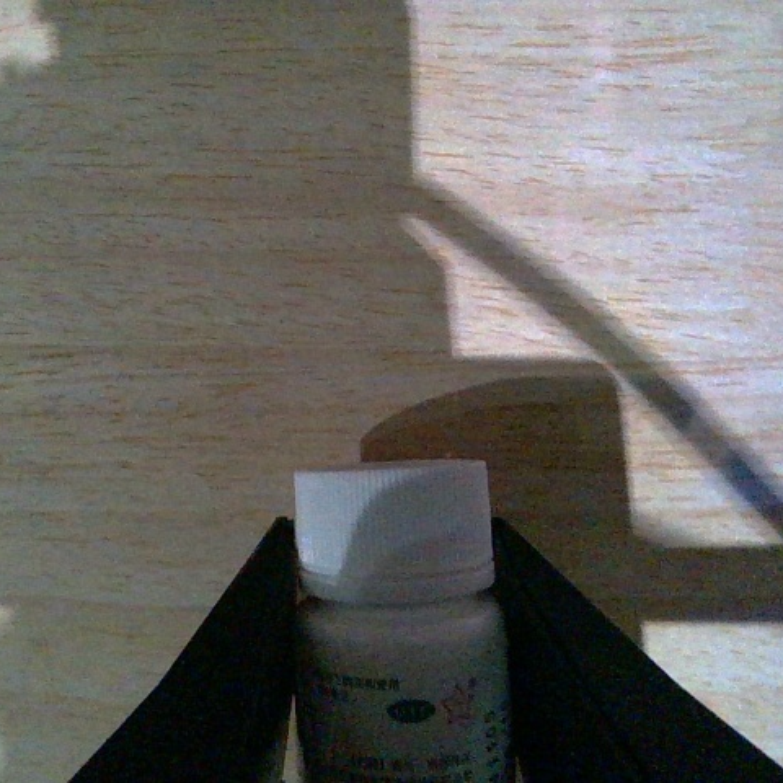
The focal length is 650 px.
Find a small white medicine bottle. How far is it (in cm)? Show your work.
Position in the image: (402, 651)
Edge pixels: (298, 630), (502, 619)
Span in pixels = sqrt((502 - 298)**2 + (630 - 619)**2) = 204 px
True span ~ 2.6 cm
Depth = focal length * true span / span in pixels = 650 * 2.6 / 204 = 8.3 cm
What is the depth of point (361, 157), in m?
0.107
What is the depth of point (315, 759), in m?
0.081
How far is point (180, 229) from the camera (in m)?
0.109
